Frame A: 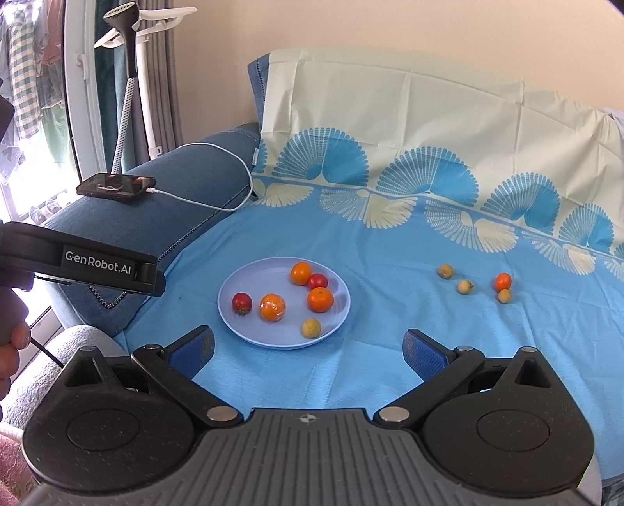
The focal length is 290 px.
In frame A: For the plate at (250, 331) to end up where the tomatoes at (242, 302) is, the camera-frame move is 1.4 cm left, 3.7 cm up and 1.9 cm forward.
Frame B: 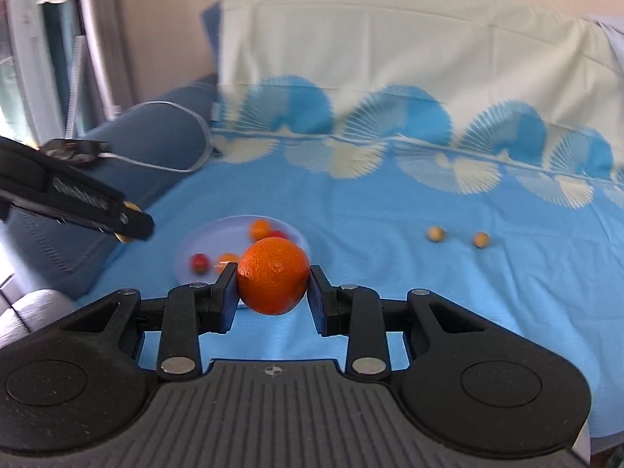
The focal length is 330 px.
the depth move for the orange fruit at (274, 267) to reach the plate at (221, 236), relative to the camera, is farther
